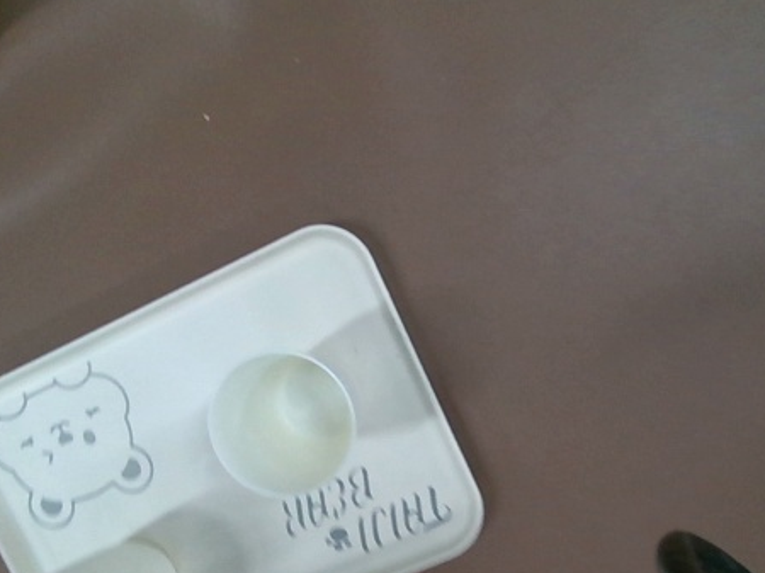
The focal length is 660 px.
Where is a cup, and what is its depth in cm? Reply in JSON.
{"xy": [281, 414], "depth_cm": 41.9}
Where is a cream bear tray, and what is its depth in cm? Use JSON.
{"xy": [80, 454], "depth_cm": 43.2}
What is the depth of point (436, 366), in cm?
41.0
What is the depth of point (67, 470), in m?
0.434
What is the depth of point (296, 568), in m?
0.431
